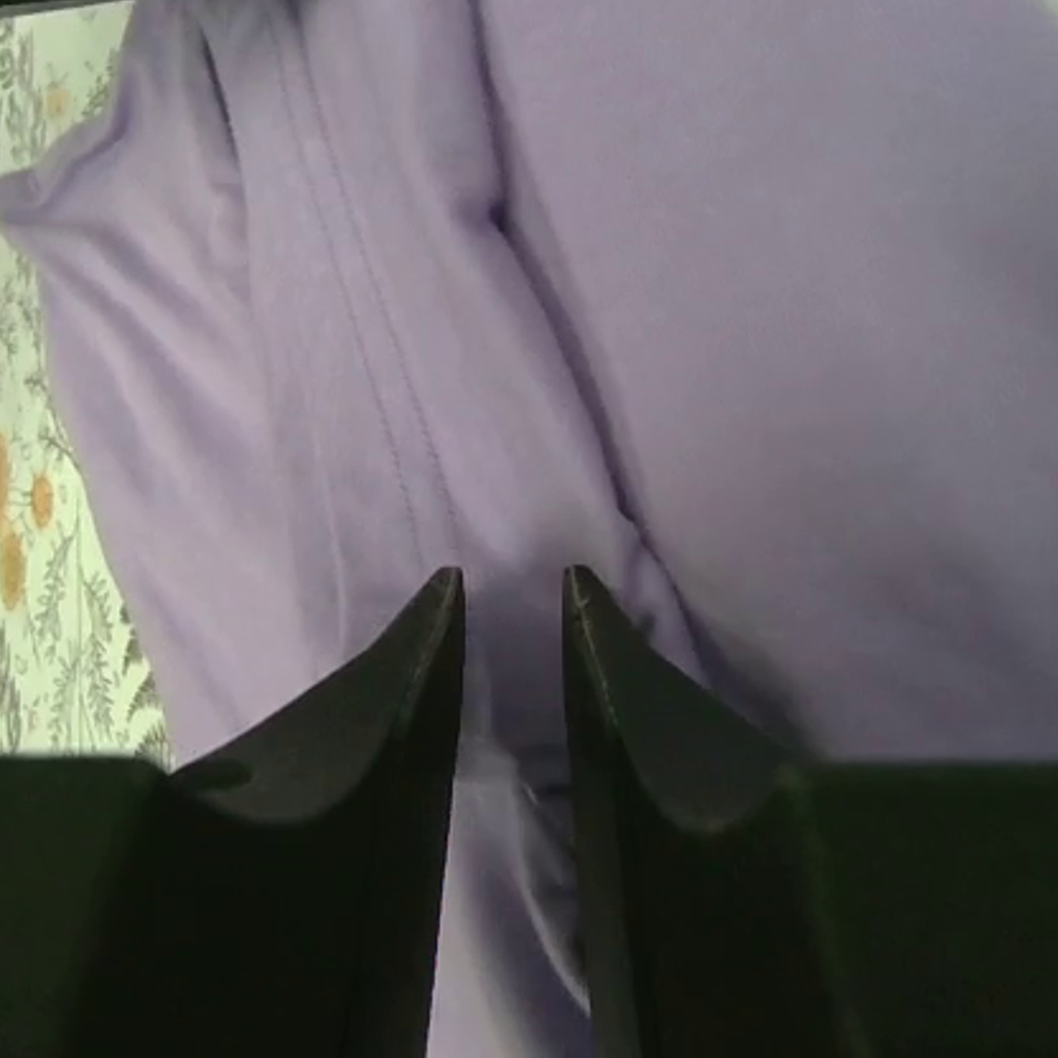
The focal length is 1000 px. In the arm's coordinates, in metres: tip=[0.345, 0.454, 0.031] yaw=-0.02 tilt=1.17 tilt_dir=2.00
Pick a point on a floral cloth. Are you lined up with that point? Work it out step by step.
Floral cloth: at (59, 670)
Spot straight below the gripper: (544, 586)
Gap right in the picture ≈ -0.227 m
Gap up in the picture ≈ -0.031 m
Picture right, in the arm's axes = (cos(yaw), sin(yaw)) = (cos(-0.02), sin(-0.02)) = (1.000, -0.020)
Picture up, in the arm's axes = (-sin(yaw), cos(yaw)) = (0.020, 1.000)
Move = gap right × picture right + gap up × picture up = -0.227 × (1.000, -0.020) + (-0.031) × (0.020, 1.000) = (-0.228, -0.026) m
Goal = tip + move = (0.345, 0.454) + (-0.228, -0.026) = (0.117, 0.428) m
Length of the move = √((-0.228)² + (-0.026)²) = 0.229 m
Lined up (within 0.02 m)? 0.229 ≥ 0.02, so no
